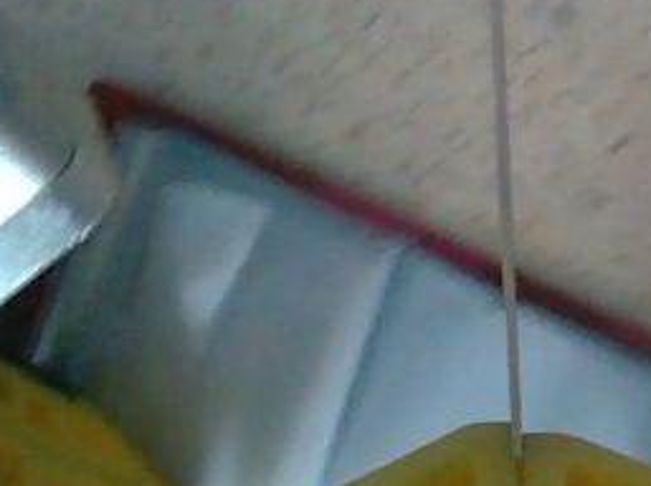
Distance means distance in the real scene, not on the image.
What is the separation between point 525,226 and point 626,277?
23 mm

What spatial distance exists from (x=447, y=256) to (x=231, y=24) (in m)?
0.07

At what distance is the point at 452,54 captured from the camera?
20.6 centimetres

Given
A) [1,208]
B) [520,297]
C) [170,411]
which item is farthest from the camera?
[170,411]

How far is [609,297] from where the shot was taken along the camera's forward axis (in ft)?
0.64

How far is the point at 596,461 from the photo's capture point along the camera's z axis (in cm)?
8.2

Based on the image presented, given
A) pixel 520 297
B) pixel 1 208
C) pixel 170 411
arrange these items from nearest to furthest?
pixel 1 208
pixel 520 297
pixel 170 411

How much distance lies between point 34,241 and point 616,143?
0.362ft

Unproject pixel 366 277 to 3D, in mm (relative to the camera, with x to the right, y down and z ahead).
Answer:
(9, 7, 212)

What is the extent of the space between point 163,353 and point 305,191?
0.149ft

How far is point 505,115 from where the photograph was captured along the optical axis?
202mm

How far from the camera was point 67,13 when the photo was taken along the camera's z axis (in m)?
0.24

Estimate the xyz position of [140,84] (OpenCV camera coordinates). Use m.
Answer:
(-0.042, -0.037, 0.236)

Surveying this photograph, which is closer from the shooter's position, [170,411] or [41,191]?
[41,191]

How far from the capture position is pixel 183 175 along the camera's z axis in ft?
0.74

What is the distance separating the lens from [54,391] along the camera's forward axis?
0.22m

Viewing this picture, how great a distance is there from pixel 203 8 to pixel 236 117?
2.6 cm

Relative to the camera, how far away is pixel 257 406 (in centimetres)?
21.6

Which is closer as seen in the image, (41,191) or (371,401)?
(41,191)

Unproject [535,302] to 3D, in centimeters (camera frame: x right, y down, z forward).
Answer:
(4.3, 1.2, 20.3)

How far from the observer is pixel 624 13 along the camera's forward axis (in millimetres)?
191

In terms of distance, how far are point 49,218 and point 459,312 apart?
0.09 meters

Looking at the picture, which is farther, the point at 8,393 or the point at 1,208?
the point at 8,393
